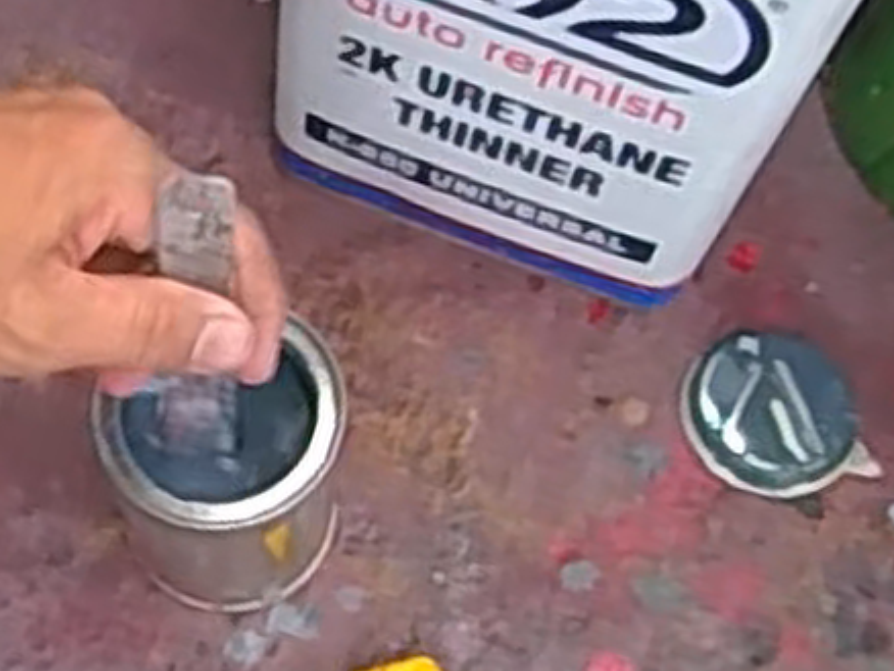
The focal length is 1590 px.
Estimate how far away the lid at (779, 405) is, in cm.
57.0
